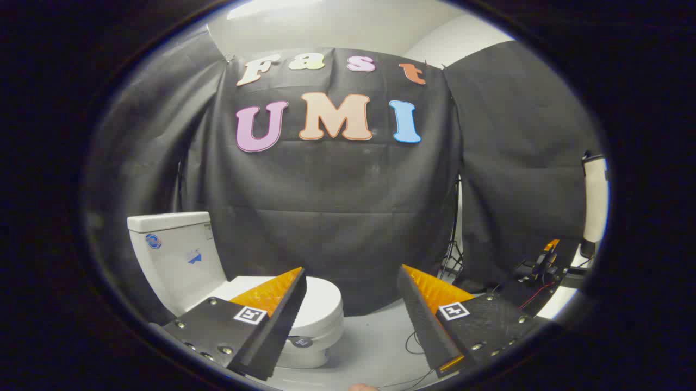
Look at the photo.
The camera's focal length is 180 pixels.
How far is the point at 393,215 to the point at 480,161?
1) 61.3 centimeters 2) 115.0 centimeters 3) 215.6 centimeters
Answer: 1
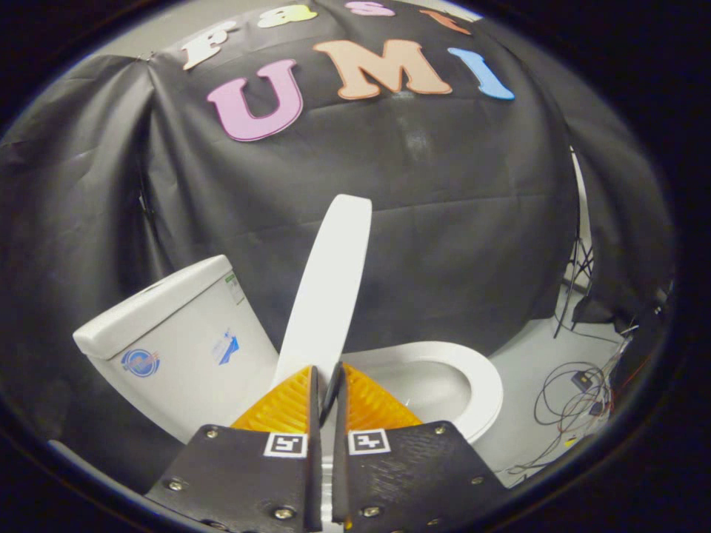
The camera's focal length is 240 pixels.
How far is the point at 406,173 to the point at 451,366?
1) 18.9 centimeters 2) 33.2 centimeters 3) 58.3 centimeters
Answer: 3
